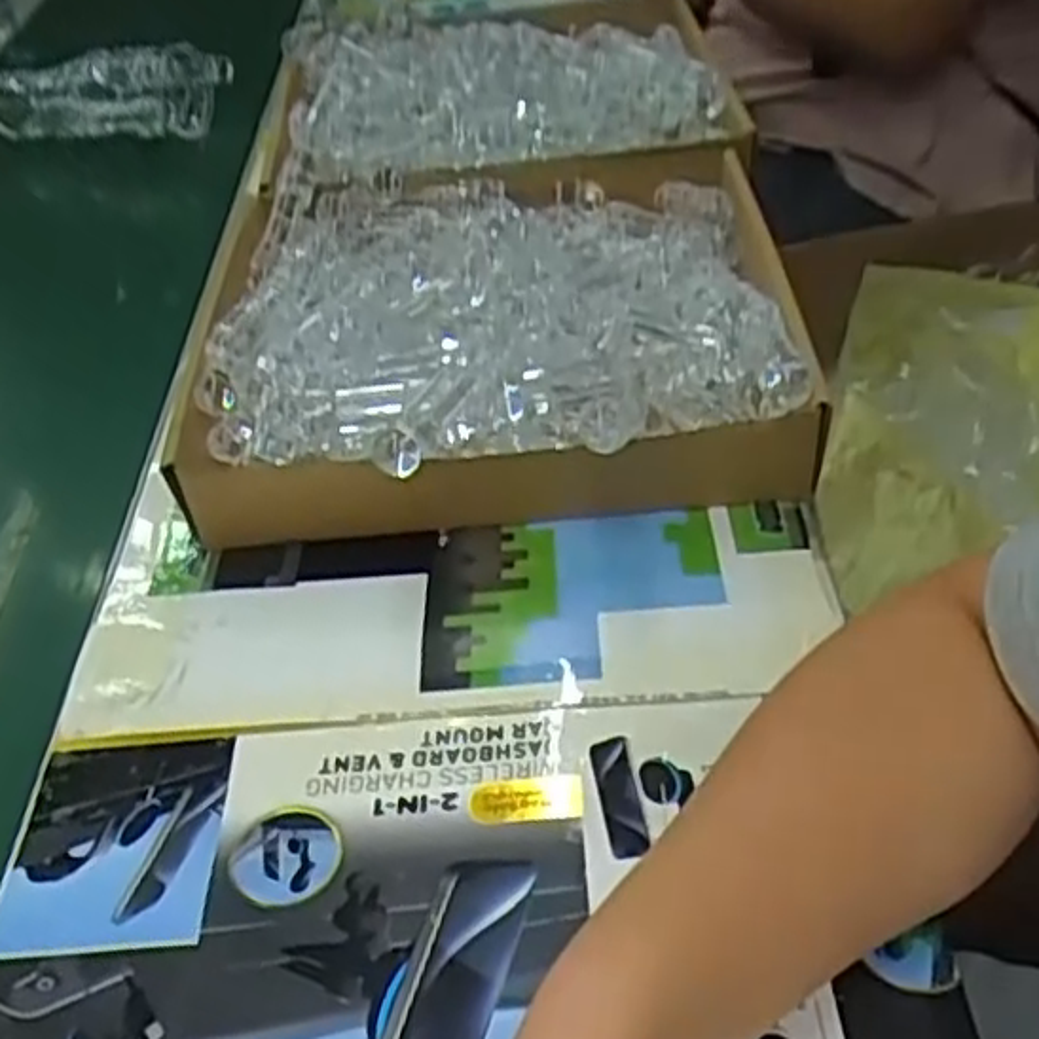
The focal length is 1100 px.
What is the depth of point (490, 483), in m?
0.564
